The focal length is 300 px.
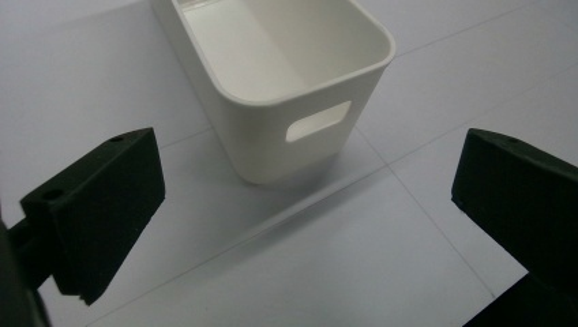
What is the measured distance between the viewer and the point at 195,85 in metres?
0.23

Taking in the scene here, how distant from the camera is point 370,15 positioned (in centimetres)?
16.3

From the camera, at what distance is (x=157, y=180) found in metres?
0.09

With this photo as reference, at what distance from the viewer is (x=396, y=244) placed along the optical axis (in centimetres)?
19.7

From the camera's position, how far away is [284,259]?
0.19 m

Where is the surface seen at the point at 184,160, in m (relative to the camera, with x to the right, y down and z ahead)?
(-0.077, -0.003, 0.218)

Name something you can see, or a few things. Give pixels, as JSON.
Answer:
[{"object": "slot handle", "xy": [318, 121]}]

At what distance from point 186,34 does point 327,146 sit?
0.362ft

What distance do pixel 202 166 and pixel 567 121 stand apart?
0.32m

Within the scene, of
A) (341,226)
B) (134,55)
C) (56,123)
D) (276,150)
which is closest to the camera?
(276,150)

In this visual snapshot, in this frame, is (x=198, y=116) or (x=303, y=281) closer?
(x=303, y=281)

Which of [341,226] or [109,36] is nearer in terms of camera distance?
[341,226]

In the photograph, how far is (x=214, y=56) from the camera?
0.897 feet

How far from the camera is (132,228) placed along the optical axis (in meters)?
0.07

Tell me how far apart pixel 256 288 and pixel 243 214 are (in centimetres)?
4.8

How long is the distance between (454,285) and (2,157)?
320mm

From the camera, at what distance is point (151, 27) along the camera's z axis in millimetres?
289

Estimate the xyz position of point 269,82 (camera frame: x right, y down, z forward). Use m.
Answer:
(-0.018, -0.072, 0.262)
